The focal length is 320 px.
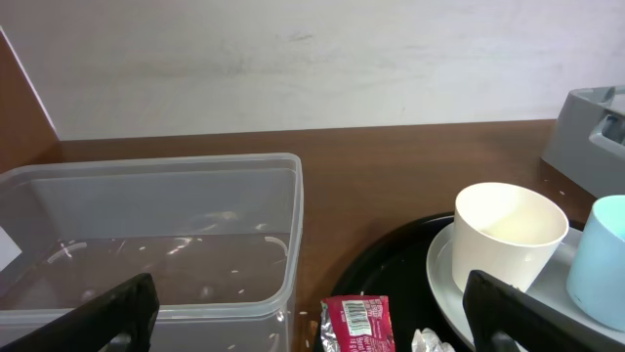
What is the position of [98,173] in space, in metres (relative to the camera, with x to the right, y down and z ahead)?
(-0.234, -0.004, 0.341)

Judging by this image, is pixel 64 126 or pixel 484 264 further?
pixel 64 126

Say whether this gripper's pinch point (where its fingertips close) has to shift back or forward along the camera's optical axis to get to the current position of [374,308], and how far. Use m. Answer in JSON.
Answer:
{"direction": "forward", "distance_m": 0.154}

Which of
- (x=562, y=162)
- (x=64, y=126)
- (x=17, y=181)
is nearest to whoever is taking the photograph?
(x=17, y=181)

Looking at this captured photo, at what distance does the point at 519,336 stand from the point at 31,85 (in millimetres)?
817

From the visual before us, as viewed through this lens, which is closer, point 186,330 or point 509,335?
point 509,335

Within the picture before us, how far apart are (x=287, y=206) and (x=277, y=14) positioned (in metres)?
0.350

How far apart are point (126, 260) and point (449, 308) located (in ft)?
1.099

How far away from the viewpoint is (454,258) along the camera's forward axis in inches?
10.77

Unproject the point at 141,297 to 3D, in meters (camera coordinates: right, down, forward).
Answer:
(-0.048, 0.033, 0.087)

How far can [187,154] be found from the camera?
572 mm

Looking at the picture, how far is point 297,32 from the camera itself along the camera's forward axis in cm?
54.0

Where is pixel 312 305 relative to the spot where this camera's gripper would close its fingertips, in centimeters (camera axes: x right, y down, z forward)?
(0.0, 8.4, 19.6)

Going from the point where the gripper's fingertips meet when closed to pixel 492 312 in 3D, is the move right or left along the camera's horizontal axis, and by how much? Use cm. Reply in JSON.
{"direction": "right", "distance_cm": 4.7}

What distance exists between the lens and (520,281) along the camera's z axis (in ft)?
0.774

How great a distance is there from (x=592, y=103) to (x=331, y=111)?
38.5 centimetres

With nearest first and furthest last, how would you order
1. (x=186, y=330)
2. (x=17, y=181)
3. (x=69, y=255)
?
(x=186, y=330) → (x=17, y=181) → (x=69, y=255)

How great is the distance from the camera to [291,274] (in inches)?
7.63

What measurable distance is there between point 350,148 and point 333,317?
1.156 feet

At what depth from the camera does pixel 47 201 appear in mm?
357

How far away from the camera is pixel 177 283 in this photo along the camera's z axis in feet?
1.051

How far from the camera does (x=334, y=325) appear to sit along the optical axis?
0.237 meters

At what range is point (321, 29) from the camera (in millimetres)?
536

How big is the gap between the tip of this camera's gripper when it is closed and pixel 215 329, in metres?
0.120

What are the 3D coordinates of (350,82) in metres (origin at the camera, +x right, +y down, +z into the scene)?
(0.067, -0.172, 0.581)

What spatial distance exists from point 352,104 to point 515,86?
299 millimetres

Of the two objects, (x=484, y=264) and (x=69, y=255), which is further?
(x=69, y=255)
